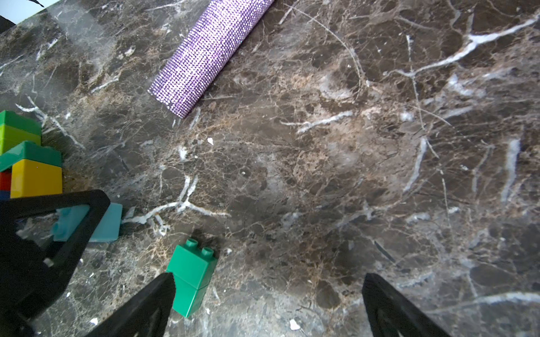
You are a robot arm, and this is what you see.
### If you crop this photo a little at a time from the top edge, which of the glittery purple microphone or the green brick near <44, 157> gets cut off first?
the glittery purple microphone

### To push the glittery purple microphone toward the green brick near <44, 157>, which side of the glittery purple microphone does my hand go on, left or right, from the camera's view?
right

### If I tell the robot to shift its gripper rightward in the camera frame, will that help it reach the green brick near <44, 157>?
no

